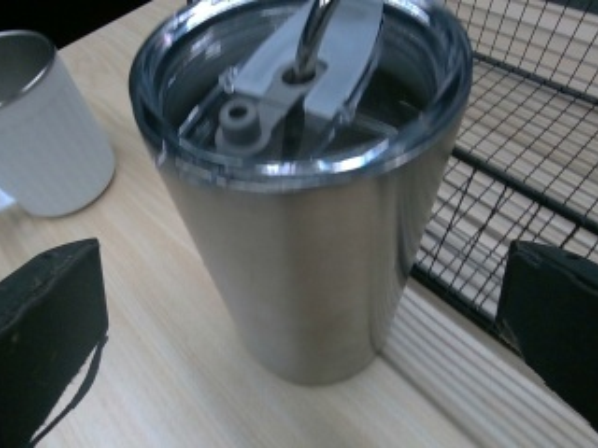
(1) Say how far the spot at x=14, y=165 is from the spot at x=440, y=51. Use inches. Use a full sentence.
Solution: The distance separating the spot at x=14, y=165 and the spot at x=440, y=51 is roughly 9.7 inches.
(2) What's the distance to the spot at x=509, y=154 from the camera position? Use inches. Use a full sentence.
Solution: The image puts the spot at x=509, y=154 at a depth of 11.7 inches.
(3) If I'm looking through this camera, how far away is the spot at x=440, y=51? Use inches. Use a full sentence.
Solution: The spot at x=440, y=51 is at a depth of 4.5 inches.
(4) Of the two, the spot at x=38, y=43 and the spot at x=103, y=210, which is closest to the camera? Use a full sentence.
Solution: When the spot at x=38, y=43 and the spot at x=103, y=210 are compared by distance to the camera, the closer is the spot at x=38, y=43.
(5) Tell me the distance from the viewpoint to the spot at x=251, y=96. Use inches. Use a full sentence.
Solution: The distance from the camera to the spot at x=251, y=96 is 4.4 inches.
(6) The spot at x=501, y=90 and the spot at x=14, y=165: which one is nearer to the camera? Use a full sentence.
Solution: Weighing the spot at x=501, y=90 against the spot at x=14, y=165 for camera distance, the nearer is the spot at x=14, y=165.
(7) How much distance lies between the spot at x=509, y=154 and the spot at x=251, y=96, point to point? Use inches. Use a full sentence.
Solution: The vector from the spot at x=509, y=154 to the spot at x=251, y=96 has a length of 9.6 inches.
